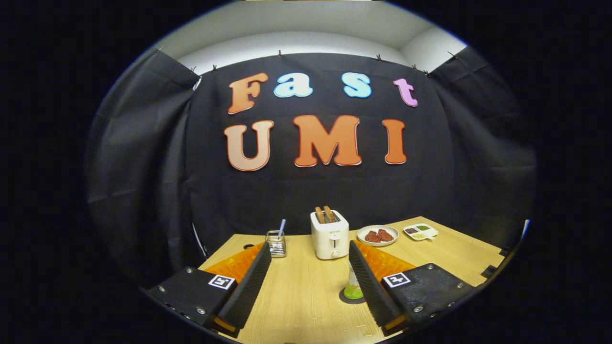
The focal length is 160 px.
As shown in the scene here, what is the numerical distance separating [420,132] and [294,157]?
81.9cm

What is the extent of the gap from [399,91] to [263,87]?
0.876 m

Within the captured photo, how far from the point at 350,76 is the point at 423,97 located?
595 mm

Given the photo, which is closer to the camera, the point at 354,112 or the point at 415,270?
the point at 415,270

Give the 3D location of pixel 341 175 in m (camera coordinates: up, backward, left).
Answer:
(0.017, -0.773, -0.157)

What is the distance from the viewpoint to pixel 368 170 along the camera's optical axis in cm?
77.9

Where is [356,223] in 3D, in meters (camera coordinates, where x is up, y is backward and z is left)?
(-0.281, -0.790, -0.253)

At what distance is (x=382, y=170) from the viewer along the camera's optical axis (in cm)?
78.2

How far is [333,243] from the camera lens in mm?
470

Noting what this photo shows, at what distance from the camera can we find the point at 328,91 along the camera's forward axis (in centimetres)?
75.2

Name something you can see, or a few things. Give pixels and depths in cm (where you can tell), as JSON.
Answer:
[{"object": "cup", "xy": [276, 243], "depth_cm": 51.3}, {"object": "small tray", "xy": [420, 232], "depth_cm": 54.8}, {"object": "dark coaster", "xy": [345, 299]}]

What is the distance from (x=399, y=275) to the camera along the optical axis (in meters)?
0.066

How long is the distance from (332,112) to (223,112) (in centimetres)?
62.4

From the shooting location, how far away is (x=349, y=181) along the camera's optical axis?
30.58 inches

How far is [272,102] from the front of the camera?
0.747 metres

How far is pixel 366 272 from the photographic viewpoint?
8.6cm

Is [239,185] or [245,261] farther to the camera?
[239,185]
